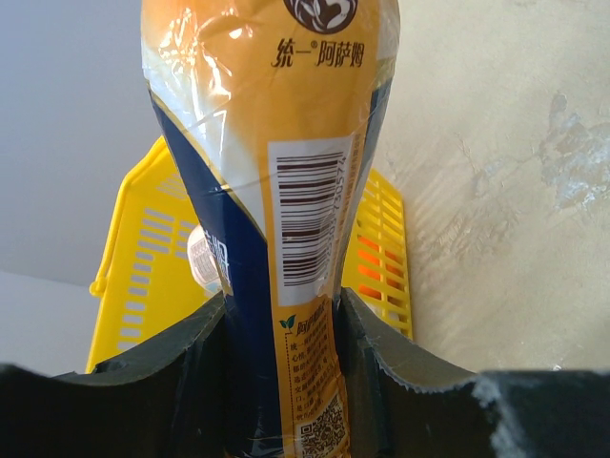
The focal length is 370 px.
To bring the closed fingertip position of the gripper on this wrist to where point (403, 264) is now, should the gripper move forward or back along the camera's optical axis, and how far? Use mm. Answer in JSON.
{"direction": "forward", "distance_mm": 253}

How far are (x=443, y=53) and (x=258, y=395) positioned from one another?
1.610 ft

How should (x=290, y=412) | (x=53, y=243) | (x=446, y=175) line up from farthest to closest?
(x=53, y=243) > (x=446, y=175) > (x=290, y=412)

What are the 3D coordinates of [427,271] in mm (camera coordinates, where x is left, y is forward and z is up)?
(-126, 402, -43)

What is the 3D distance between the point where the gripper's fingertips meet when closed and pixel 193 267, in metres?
0.323

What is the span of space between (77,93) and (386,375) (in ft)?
1.921

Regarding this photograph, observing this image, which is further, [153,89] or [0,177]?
[0,177]

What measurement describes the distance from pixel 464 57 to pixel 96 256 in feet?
2.102

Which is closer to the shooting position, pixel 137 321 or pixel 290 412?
pixel 290 412

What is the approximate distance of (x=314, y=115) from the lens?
0.228 feet

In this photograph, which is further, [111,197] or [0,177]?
[111,197]

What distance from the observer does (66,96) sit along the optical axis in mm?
495

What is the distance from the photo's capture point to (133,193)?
477 millimetres

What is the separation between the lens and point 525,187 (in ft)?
1.152

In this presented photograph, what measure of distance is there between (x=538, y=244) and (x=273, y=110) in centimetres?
33.8

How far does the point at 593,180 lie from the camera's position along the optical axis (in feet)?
1.025

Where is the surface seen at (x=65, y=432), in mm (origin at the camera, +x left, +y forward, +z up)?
(27, 41, -22)

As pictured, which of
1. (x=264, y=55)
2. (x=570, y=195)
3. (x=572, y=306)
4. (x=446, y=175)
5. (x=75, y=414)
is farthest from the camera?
(x=446, y=175)

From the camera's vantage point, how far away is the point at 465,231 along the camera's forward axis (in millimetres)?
382

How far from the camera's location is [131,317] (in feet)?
1.431

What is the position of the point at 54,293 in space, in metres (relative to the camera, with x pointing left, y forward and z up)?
(0.424, 0.608, -0.102)

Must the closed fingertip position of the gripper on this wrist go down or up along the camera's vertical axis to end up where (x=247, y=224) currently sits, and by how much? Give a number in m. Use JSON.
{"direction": "up", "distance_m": 0.026}

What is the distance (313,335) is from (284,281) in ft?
0.068

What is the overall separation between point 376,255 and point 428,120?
0.206 m

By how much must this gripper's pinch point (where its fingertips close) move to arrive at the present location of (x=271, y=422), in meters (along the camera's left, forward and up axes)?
(0.003, -0.046, -0.028)

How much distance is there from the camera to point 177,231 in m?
0.507

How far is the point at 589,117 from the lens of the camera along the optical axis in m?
0.328
